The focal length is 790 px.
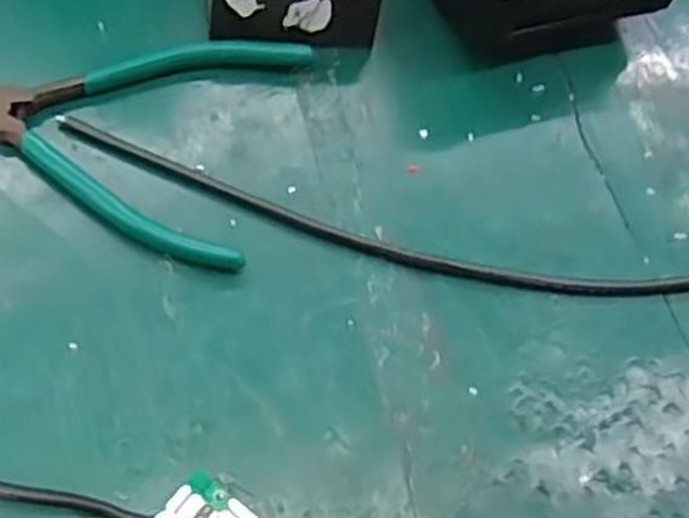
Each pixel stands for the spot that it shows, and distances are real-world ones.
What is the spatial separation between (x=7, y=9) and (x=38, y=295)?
150 mm

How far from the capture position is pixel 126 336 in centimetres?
30.1

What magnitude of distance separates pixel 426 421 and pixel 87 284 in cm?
14.3

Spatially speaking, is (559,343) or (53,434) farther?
(559,343)

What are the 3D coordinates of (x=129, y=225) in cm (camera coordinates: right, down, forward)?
(-8.9, -1.3, 31.7)

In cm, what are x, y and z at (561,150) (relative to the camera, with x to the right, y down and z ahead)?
(9.4, -4.8, 37.4)

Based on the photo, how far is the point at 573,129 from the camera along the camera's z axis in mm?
380

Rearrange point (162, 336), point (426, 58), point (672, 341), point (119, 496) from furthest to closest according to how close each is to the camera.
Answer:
1. point (426, 58)
2. point (672, 341)
3. point (162, 336)
4. point (119, 496)

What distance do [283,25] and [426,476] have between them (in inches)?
8.08

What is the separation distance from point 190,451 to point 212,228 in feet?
0.308

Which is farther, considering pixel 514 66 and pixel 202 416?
pixel 514 66

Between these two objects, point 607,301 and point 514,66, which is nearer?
point 607,301

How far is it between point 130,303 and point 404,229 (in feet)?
0.386

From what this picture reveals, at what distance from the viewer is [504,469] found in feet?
0.983

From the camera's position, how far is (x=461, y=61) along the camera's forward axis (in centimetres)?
39.0

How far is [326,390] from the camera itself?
30.3cm

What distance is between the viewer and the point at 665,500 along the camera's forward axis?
12.01 inches

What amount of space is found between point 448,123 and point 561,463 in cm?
15.6

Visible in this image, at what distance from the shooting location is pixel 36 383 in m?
0.286

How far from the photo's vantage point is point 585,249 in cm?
34.5

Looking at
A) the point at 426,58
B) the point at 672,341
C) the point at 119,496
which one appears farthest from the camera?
the point at 426,58

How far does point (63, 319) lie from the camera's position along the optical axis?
0.300 metres

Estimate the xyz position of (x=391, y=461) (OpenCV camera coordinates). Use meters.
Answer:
(0.016, 0.075, 0.294)
